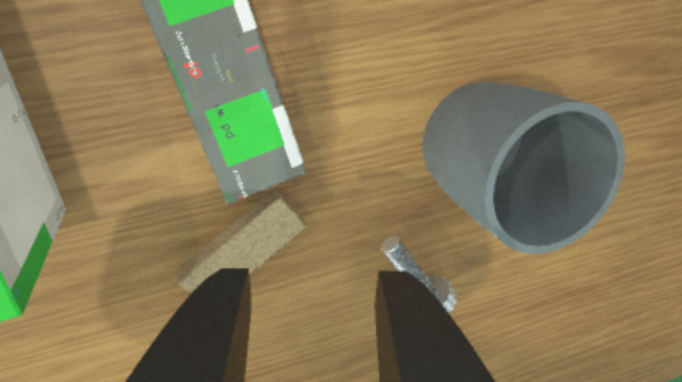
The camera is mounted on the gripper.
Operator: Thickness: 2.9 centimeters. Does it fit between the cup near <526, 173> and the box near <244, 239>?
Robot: yes
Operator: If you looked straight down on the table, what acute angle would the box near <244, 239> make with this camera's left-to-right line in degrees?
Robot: 36
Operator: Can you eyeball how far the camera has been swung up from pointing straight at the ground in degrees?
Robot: 29
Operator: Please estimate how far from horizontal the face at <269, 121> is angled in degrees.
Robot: 0
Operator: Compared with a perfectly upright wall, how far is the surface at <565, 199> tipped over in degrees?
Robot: 1
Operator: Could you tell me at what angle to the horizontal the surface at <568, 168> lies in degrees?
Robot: 88
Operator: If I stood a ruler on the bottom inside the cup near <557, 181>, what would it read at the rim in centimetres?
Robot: 5.4
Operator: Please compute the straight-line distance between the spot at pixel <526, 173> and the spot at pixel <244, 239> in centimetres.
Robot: 13.4
